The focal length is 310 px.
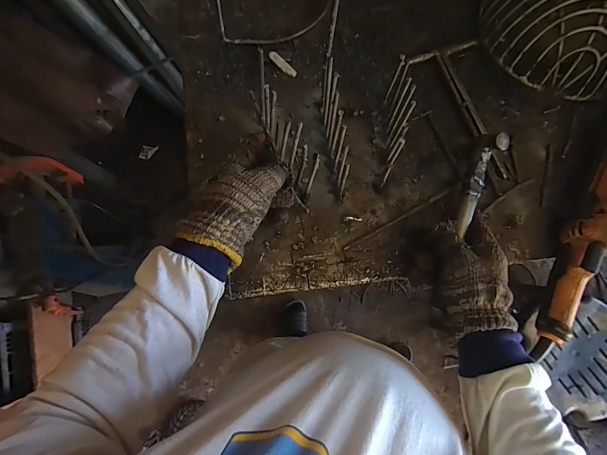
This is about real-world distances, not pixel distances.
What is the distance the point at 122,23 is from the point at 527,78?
109.3cm

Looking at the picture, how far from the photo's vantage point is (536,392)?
0.986ft

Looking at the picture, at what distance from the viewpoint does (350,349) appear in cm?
32.8

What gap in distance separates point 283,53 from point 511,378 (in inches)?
19.86

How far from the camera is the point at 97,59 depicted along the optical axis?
0.888m

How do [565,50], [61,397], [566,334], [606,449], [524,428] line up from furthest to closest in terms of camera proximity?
[606,449] > [565,50] > [566,334] > [524,428] > [61,397]

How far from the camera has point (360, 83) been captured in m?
0.481

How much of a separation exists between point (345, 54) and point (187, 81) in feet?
0.799

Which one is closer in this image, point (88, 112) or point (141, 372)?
point (141, 372)

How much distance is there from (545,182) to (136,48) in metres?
1.197

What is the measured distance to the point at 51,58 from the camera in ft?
2.495

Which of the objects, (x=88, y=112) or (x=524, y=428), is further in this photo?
(x=88, y=112)

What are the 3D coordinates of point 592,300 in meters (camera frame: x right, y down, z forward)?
(0.792, 0.200, 0.863)

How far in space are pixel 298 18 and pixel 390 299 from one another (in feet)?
3.469

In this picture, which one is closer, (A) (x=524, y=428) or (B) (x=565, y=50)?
(A) (x=524, y=428)

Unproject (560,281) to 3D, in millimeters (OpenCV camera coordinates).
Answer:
(317, 67, 389)

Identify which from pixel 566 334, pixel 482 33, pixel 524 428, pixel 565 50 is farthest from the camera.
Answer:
pixel 482 33

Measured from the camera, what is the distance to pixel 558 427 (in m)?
0.286

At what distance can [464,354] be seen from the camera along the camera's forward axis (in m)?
0.351

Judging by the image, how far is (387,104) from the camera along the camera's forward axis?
468 mm

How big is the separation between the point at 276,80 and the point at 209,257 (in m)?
0.304

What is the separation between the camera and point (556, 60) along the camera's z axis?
418 mm

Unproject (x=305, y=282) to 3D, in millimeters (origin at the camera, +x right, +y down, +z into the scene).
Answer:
(2, 72, 407)
